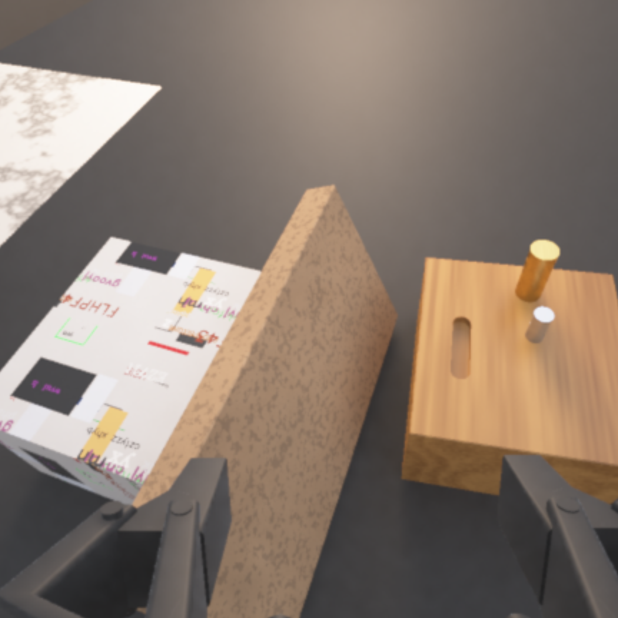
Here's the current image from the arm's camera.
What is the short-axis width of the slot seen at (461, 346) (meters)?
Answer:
0.008
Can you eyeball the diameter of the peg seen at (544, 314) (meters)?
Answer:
0.007
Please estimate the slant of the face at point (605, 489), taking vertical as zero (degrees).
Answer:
0
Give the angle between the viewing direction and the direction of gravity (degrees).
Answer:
38
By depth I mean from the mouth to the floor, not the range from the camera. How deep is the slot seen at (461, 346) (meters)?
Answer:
0.004
